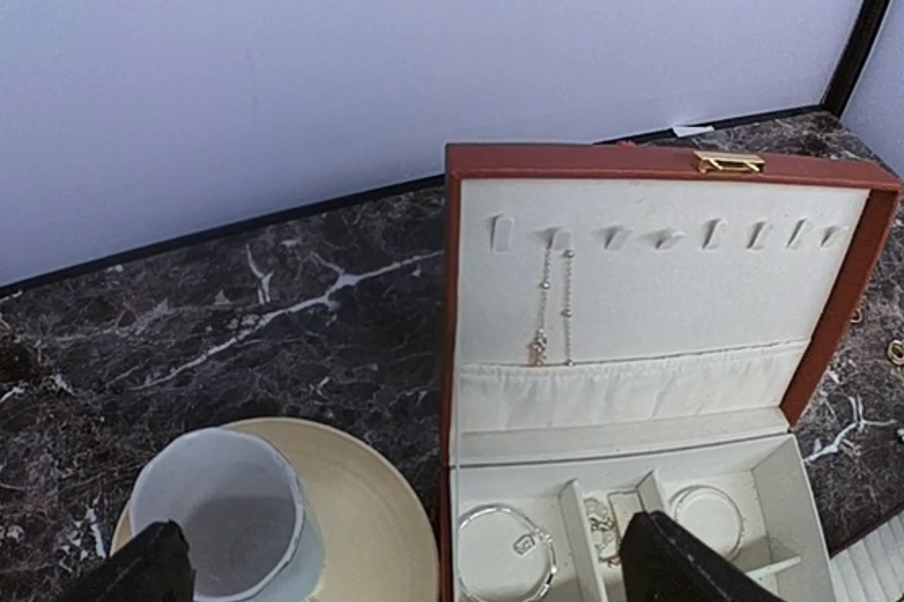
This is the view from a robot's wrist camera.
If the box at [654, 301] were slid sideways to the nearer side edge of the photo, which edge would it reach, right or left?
right
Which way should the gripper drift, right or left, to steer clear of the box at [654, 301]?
left
